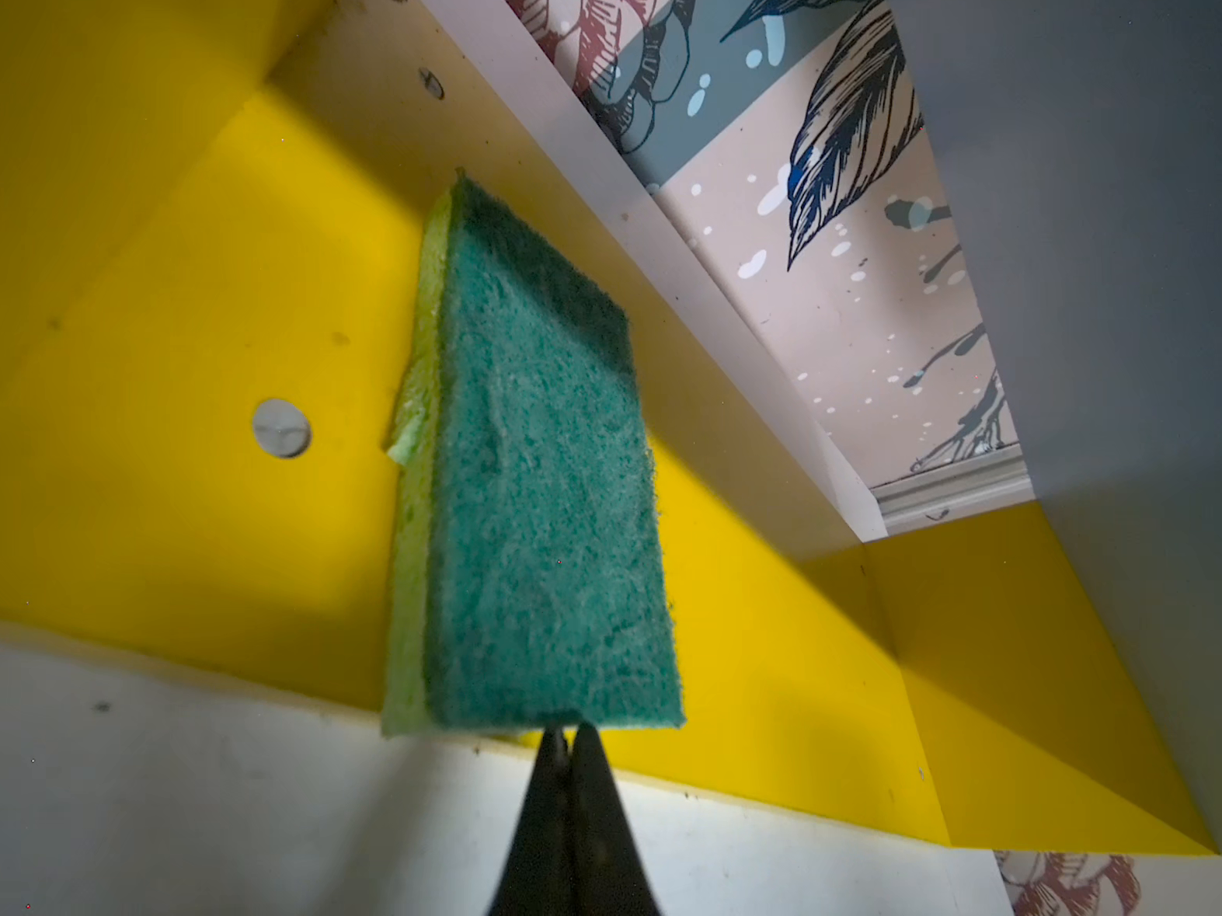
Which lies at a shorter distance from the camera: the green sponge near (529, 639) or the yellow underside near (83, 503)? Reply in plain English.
Of the green sponge near (529, 639) and the yellow underside near (83, 503), the camera is closer to the yellow underside.
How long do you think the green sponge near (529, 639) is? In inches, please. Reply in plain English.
A ruler laid along the green sponge near (529, 639) would read about 4.6 in.
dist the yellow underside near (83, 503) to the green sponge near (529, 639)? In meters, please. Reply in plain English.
As the crow flies, the yellow underside near (83, 503) to the green sponge near (529, 639) is 0.068 m.
